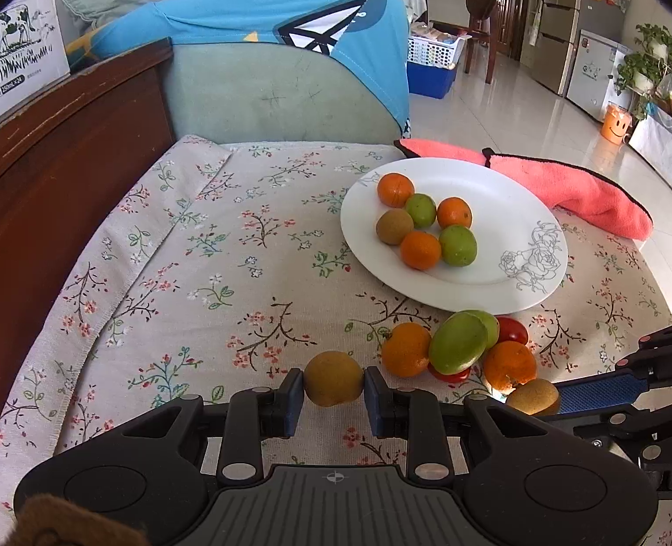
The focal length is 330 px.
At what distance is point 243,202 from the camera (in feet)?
1.05

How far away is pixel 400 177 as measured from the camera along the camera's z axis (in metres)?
0.28

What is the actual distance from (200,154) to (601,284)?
46.5 centimetres

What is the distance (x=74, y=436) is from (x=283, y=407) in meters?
0.18

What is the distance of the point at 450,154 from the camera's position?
353mm

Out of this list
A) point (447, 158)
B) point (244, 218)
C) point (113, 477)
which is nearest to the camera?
point (113, 477)

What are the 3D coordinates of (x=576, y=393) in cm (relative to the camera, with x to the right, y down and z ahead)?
(12.6, 6.0, 13.0)

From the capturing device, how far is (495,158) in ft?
1.08

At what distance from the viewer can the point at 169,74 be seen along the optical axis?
0.34m

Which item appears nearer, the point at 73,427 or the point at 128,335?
the point at 73,427

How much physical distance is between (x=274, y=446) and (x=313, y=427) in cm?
2.5

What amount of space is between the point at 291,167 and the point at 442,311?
246mm

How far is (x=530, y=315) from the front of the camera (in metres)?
0.21

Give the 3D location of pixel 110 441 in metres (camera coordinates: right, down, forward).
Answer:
(-0.055, 0.039, 0.058)

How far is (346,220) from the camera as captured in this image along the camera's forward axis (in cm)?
27.4

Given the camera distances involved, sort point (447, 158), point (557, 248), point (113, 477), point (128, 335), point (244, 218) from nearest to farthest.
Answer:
point (113, 477), point (128, 335), point (557, 248), point (244, 218), point (447, 158)

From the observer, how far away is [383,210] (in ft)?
0.95

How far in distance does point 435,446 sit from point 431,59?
5.991ft

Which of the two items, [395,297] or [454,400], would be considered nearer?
[454,400]

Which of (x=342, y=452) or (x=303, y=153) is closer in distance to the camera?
(x=342, y=452)

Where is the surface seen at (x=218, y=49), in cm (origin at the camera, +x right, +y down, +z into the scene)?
(-14.4, -28.1, 32.3)

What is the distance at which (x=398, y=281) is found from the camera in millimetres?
228

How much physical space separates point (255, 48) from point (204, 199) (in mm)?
197
